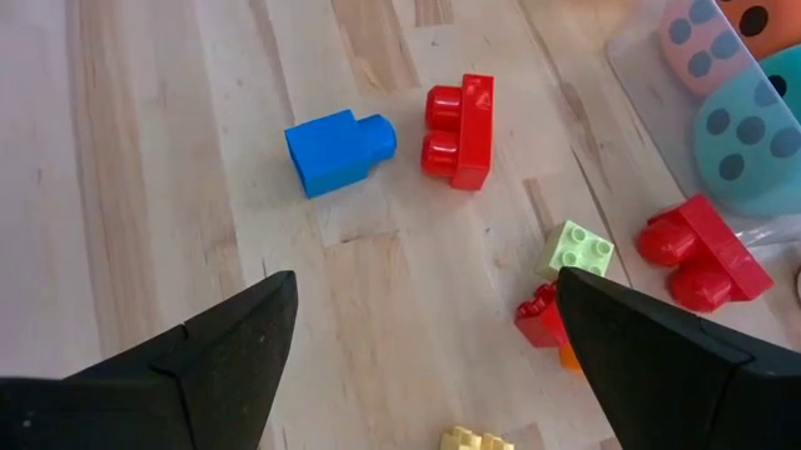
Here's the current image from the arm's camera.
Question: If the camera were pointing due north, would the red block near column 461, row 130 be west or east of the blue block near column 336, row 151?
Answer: east

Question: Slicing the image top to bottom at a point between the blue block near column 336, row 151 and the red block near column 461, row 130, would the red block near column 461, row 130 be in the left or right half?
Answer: right

